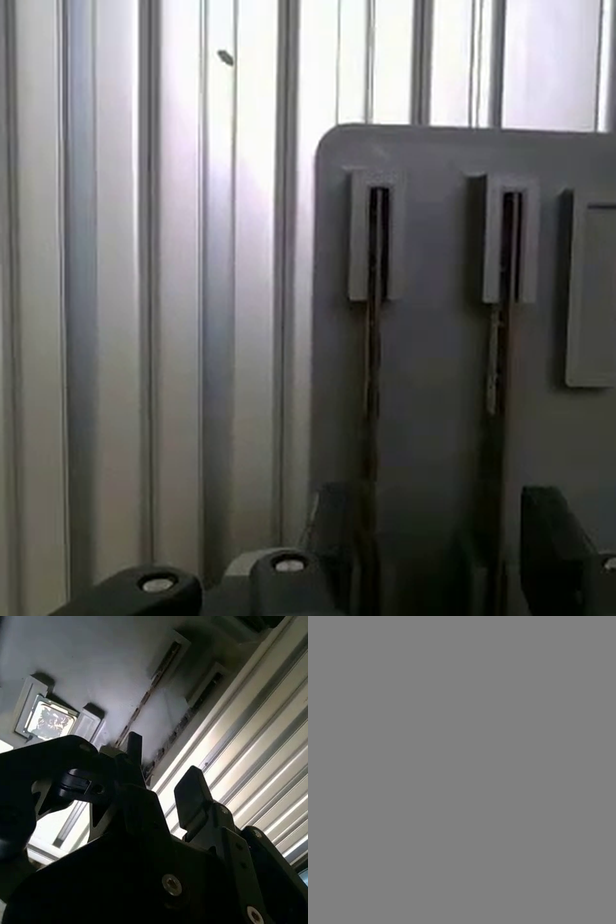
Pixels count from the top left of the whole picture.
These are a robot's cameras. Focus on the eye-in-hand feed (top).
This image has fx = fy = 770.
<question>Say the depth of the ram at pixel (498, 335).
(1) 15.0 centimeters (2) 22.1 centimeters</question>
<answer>2</answer>
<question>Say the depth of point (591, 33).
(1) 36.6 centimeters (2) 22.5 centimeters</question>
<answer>2</answer>
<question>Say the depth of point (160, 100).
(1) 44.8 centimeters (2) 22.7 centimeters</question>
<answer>2</answer>
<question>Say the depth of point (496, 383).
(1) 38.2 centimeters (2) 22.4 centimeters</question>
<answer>2</answer>
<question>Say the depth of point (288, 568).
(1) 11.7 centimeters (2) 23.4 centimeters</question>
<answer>1</answer>
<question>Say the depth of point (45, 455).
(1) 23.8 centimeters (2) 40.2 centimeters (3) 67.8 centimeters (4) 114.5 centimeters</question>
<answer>1</answer>
